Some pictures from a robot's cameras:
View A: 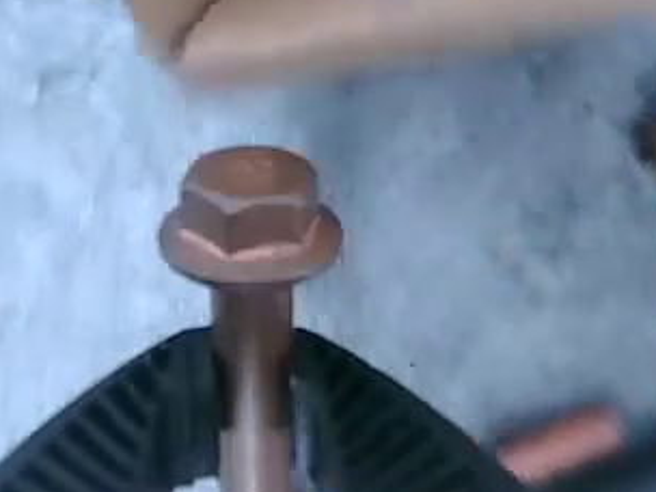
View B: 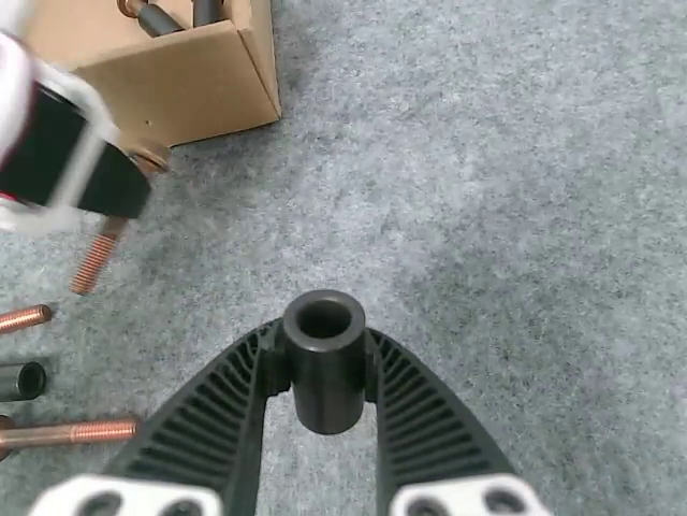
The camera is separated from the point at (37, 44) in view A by 17.3 centimetres.
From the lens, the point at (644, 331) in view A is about 19.1 centimetres away.
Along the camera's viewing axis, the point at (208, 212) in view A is 11.3 centimetres out.
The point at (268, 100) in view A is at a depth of 17.6 centimetres.
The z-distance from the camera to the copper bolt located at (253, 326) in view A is 12.2 centimetres.
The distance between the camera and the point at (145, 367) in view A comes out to 11.8 centimetres.
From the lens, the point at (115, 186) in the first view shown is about 18.1 centimetres away.
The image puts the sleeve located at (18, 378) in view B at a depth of 22.3 centimetres.
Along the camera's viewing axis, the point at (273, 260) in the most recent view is 24.5 centimetres out.
